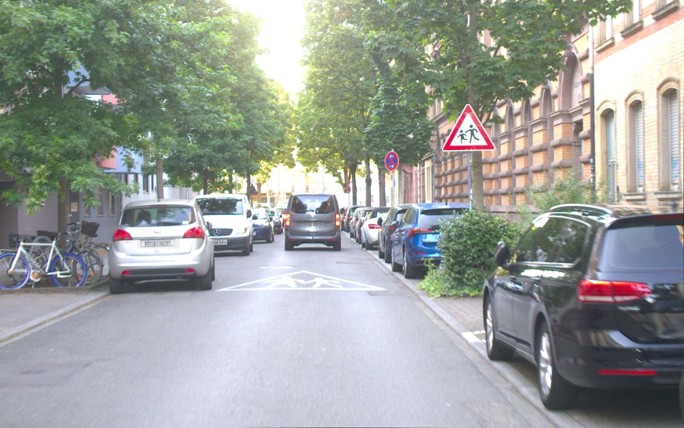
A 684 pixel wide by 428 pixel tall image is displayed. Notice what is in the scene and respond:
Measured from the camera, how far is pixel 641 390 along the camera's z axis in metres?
7.68

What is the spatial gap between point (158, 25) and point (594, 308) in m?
13.6

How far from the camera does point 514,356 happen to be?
36.9ft

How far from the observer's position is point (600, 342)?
7.77 m

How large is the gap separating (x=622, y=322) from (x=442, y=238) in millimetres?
15301

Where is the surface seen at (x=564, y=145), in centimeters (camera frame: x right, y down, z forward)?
(599, -170, 3254)

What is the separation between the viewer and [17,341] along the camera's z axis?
1429 centimetres

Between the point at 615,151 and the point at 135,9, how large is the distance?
12.2 m

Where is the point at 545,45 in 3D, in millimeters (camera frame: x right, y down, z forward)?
(3188, -2522, 18888)

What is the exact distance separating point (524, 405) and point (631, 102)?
1737 centimetres

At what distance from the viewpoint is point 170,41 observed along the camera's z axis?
887 inches

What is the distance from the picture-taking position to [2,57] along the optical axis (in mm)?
20422

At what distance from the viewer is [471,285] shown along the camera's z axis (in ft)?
61.7

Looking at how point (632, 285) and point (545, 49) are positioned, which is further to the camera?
point (545, 49)

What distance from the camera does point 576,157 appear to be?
31.9 metres

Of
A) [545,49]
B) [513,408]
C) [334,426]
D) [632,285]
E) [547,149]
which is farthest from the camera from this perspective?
[547,149]

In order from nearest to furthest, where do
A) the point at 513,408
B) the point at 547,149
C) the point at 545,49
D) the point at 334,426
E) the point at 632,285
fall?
1. the point at 632,285
2. the point at 334,426
3. the point at 513,408
4. the point at 545,49
5. the point at 547,149

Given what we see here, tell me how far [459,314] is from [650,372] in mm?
9010

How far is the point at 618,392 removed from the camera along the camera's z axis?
7.75 metres

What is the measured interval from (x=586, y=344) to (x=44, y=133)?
1532 centimetres

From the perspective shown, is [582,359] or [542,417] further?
[542,417]

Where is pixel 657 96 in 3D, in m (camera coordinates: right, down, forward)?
(6.20, -2.18, 23.80)

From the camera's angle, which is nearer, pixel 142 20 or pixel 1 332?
pixel 1 332
